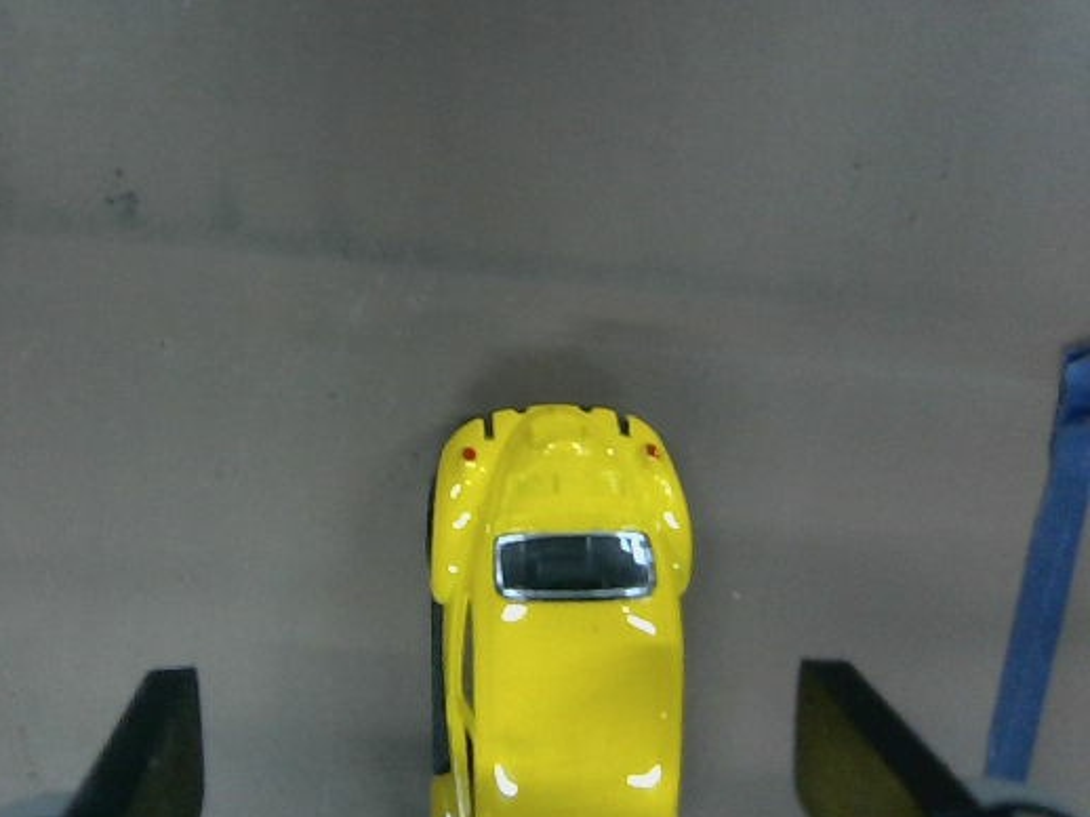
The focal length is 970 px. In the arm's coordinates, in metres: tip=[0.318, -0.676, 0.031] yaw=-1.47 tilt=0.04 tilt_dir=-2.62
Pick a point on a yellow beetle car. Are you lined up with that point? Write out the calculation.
Yellow beetle car: at (562, 672)
Spot straight below the gripper: (495, 693)
Error right in the picture ≈ 0.011 m
Error up in the picture ≈ 0.006 m
Picture right, in the arm's axes = (cos(yaw), sin(yaw)) = (cos(-1.47), sin(-1.47)) = (0.101, -0.995)
Picture up, in the arm's axes = (-sin(yaw), cos(yaw)) = (0.995, 0.101)
Move = error right · picture right + error up · picture up = 0.011 · (0.101, -0.995) + 0.006 · (0.995, 0.101) = (0.007, -0.010) m
New position = tip + move = (0.318, -0.676) + (0.007, -0.010) = (0.325, -0.686) m
Length of the move = √(0.007² + (-0.010)²) = 0.012 m
Lined up (within 0.02 m)? 0.012 < 0.02, so yes
